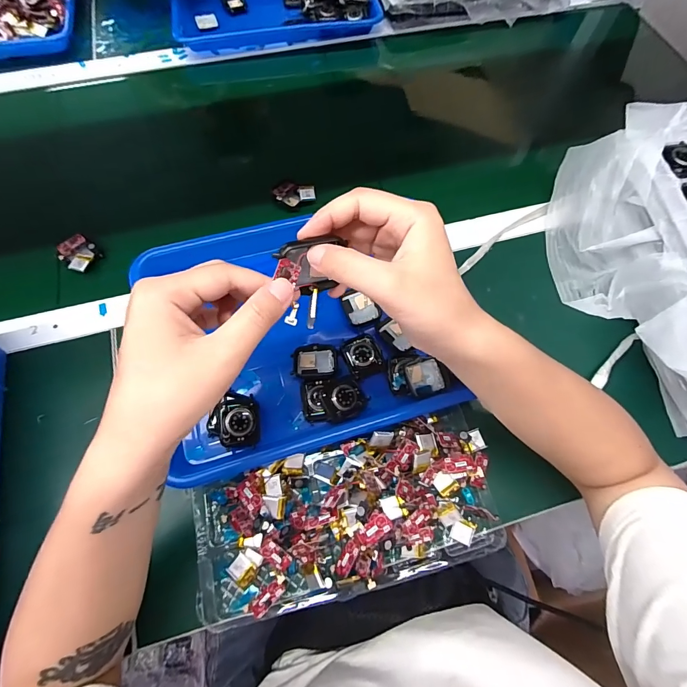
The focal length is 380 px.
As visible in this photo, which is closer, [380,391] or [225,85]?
[380,391]

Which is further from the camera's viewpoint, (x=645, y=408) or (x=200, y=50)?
(x=200, y=50)

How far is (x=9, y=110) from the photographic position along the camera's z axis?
3.966ft

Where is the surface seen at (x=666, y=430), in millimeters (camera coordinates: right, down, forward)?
(326, 88, 383)

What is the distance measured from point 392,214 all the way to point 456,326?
2.93 inches

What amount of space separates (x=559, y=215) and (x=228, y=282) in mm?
429

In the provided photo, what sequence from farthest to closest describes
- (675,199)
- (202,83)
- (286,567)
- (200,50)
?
1. (202,83)
2. (200,50)
3. (675,199)
4. (286,567)

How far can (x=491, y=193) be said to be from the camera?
1022mm

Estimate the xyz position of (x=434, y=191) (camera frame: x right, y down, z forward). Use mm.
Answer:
(249, -417, 1043)

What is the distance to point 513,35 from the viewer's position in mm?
673

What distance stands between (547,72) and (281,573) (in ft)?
3.331

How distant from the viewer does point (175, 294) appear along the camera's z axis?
18.8 cm

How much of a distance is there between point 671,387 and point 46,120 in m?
1.782

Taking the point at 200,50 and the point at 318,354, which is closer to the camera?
the point at 318,354

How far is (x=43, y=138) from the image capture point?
129.5cm

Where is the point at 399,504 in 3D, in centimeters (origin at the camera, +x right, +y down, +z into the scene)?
(4.7, 13.7, 32.3)

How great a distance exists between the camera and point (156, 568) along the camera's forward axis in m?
0.345

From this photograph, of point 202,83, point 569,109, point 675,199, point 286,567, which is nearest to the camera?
point 286,567

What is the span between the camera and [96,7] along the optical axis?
0.654 m

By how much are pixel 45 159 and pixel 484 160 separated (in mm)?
1453

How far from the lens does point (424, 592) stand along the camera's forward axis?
0.401 m

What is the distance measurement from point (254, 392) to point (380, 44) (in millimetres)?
649

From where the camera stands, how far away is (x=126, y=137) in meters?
1.454
